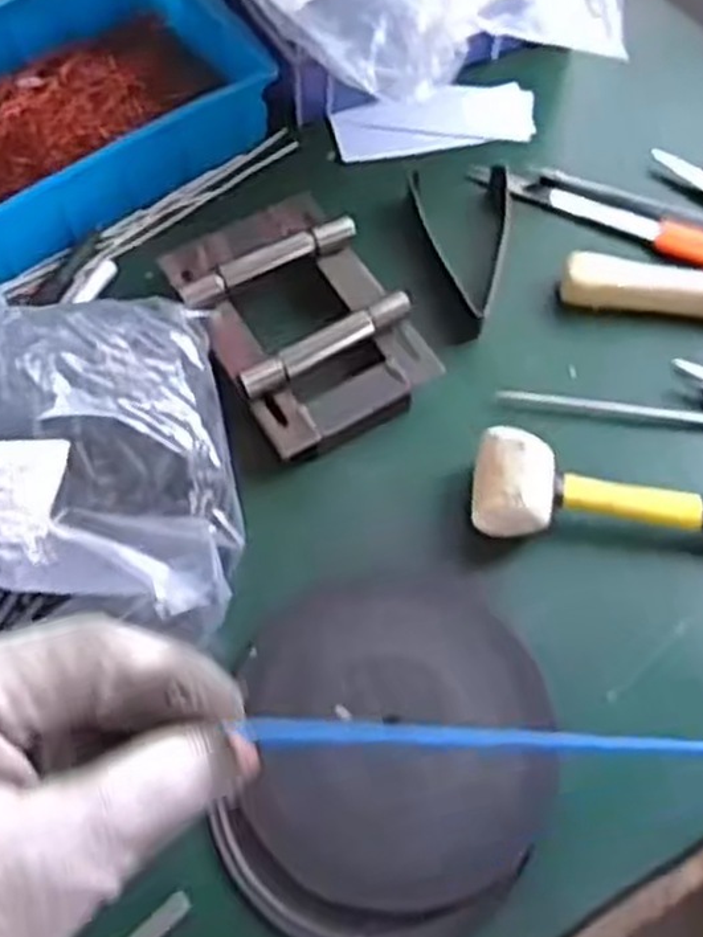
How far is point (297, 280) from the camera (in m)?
0.735
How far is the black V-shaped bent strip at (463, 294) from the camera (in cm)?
78.8
